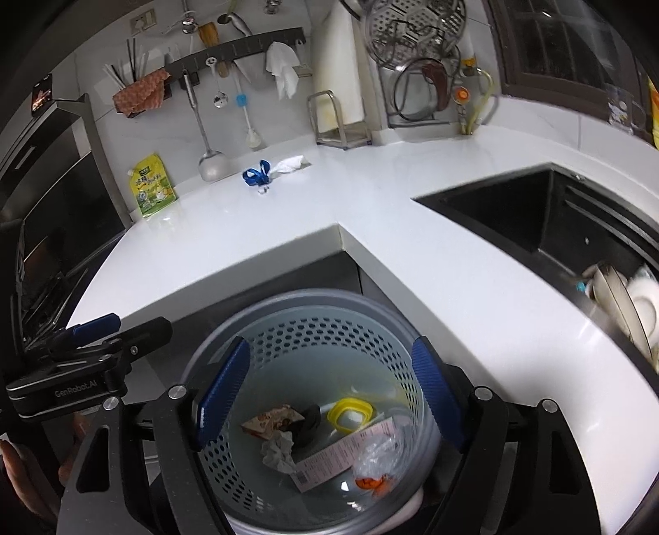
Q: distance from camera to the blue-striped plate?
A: I can't see the blue-striped plate here.
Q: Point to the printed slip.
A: (342, 457)
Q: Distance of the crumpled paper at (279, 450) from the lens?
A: That's 28.5 centimeters.
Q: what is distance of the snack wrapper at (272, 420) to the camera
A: The snack wrapper at (272, 420) sits about 30.1 centimeters away.
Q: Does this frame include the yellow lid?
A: yes
